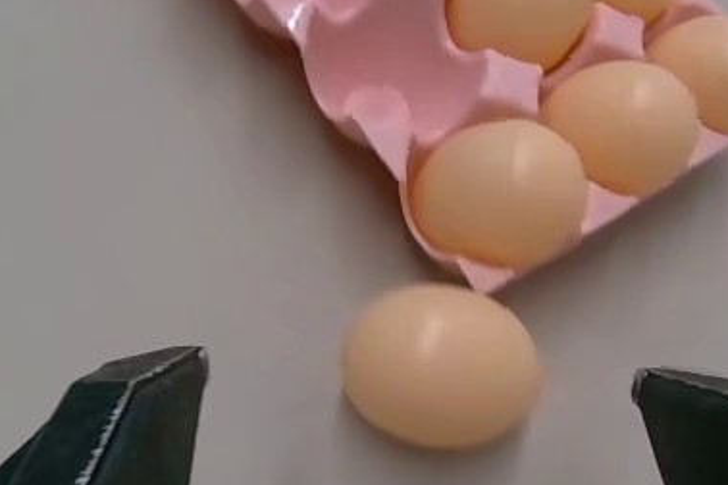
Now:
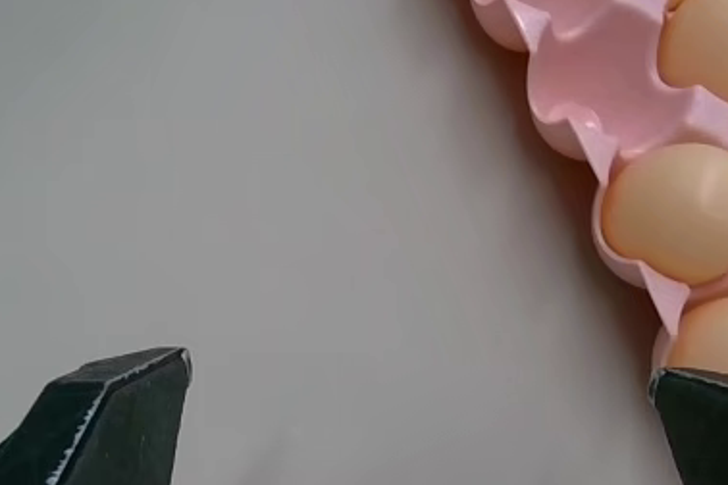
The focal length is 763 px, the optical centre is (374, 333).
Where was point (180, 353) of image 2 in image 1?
on the gripper
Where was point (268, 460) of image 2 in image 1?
[7, 399]
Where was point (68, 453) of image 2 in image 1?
on the gripper
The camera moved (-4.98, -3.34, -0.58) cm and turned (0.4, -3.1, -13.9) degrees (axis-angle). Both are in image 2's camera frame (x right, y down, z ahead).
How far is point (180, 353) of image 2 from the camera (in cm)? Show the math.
Match in image 1: it moves with the camera, so can't triangulate
Depth: about 10.3 cm
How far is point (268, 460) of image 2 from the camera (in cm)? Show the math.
Match in image 1: (7, 399)
Lens distortion: small
Corrected for the turn = (7, 399) rotated by (-0.4, 3.1, 13.9) degrees = (51, 320)
Disparity in x = 51 - 268 = -217 px
Pixels from centre = 51 - 374 = -323 px
Depth = (focal length * move right - pixels from centre * move ahead) / disparity = (763 * (-4.98) - (-323) * (-0.58)) / (-217) = (-3799.74 - 187.34) / (-217) = -3987.08 / (-217) = 18.4 cm
